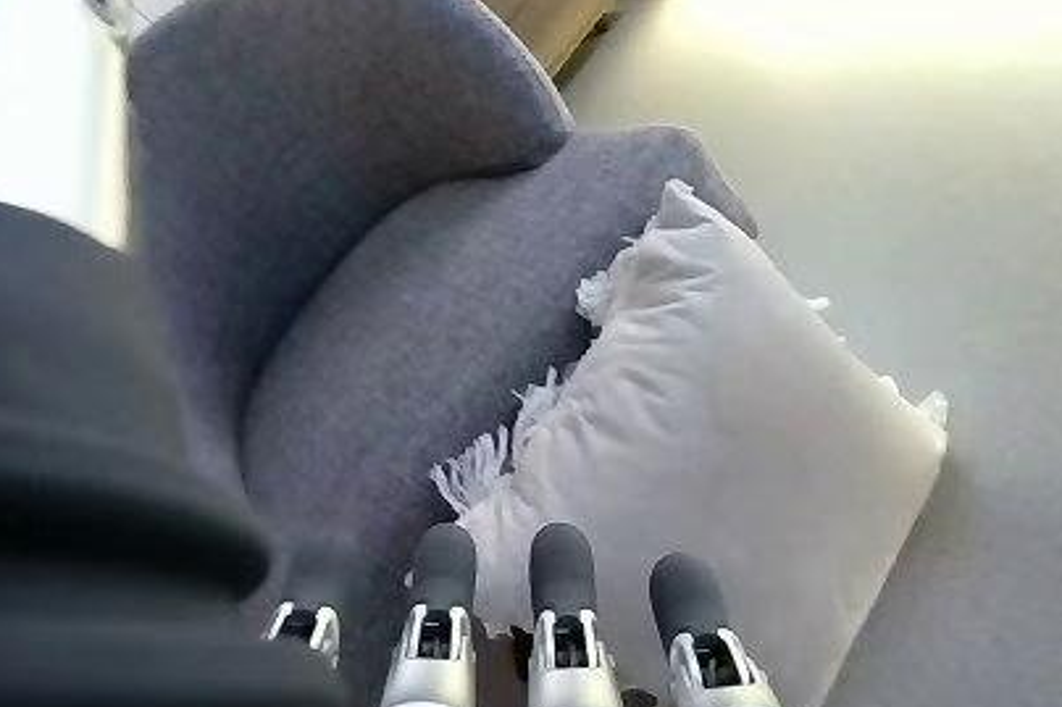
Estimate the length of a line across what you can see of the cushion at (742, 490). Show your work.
True size ≈ 31.2 cm
Edge pixels: (560, 389), (886, 571)
Apparent size = √((886 − 560)² + (571 − 389)²) = 373 px
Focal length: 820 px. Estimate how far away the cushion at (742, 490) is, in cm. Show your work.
Depth = focal length × true size / apparent size = 820 × 31.2 / 373 = 68.6 cm
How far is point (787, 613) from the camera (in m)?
0.67
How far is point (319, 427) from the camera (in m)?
0.88
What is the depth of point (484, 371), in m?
0.75
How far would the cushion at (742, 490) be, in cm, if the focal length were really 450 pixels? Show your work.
Depth = focal length × true size / apparent size = 450 × 31.2 / 373 = 37.6 cm
